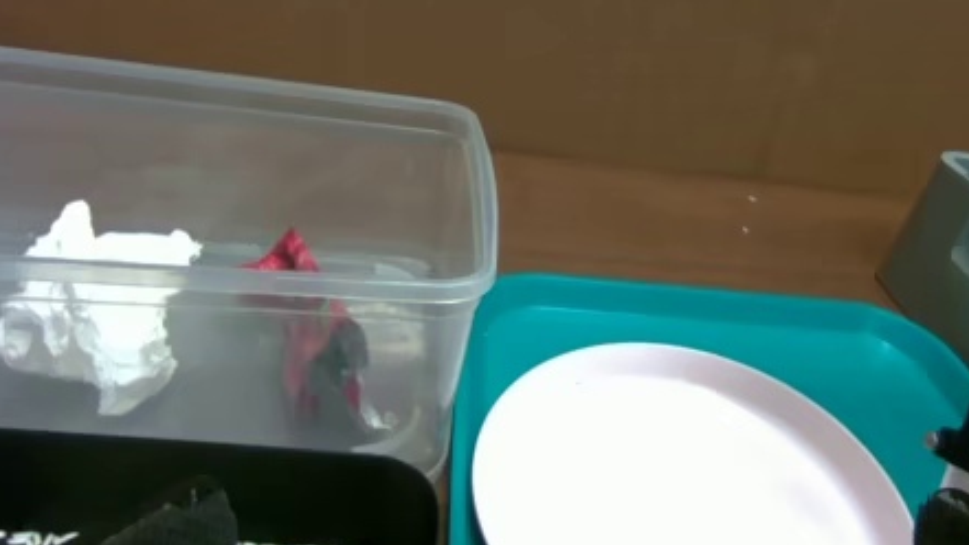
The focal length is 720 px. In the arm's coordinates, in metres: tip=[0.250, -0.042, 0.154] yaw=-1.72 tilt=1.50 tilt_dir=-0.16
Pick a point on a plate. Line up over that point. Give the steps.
Plate: pixel (695, 524)
Going straight down, the gripper lands: below the picture
Error right in the picture ~ 0.081 m
Error up in the picture ~ 0.138 m
Picture right, in the arm's axes = (cos(yaw), sin(yaw)) = (cos(-1.72), sin(-1.72)) = (-0.149, -0.989)
Picture up, in the arm's axes = (-sin(yaw), cos(yaw)) = (0.989, -0.149)
Move = error right * picture right + error up * picture up = 0.081 * (-0.149, -0.989) + 0.138 * (0.989, -0.149) = (0.124, -0.101) m
Target = tip + move = (0.250, -0.042) + (0.124, -0.101) = (0.374, -0.143) m
Distance to move = sqrt(0.124**2 + (-0.101)**2) = 0.160 m
Already lined up (within 0.02 m)? 0.160 >= 0.02, so no
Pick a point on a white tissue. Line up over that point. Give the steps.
White tissue: pixel (80, 330)
Going straight down, the gripper lands: below the picture
Error right in the picture ~ -0.152 m
Error up in the picture ~ 0.129 m
Picture right, in the arm's axes = (cos(yaw), sin(yaw)) = (cos(-1.72), sin(-1.72)) = (-0.149, -0.989)
Picture up, in the arm's axes = (-sin(yaw), cos(yaw)) = (0.989, -0.149)
Move = error right * picture right + error up * picture up = -0.152 * (-0.149, -0.989) + 0.129 * (0.989, -0.149) = (0.150, 0.131) m
Target = tip + move = (0.250, -0.042) + (0.150, 0.131) = (0.400, 0.089) m
Distance to move = sqrt(0.150**2 + 0.131**2) = 0.199 m
Already lined up (within 0.02 m)? 0.199 >= 0.02, so no
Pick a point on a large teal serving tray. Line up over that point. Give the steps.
Large teal serving tray: pixel (866, 363)
Going straight down, the gripper lands: below the picture
Error right in the picture ~ 0.211 m
Error up in the picture ~ 0.282 m
Picture right, in the arm's axes = (cos(yaw), sin(yaw)) = (cos(-1.72), sin(-1.72)) = (-0.149, -0.989)
Picture up, in the arm's axes = (-sin(yaw), cos(yaw)) = (0.989, -0.149)
Move = error right * picture right + error up * picture up = 0.211 * (-0.149, -0.989) + 0.282 * (0.989, -0.149) = (0.247, -0.251) m
Target = tip + move = (0.250, -0.042) + (0.247, -0.251) = (0.497, -0.293) m
Distance to move = sqrt(0.247**2 + (-0.251)**2) = 0.352 m
Already lined up (within 0.02 m)? 0.352 >= 0.02, so no
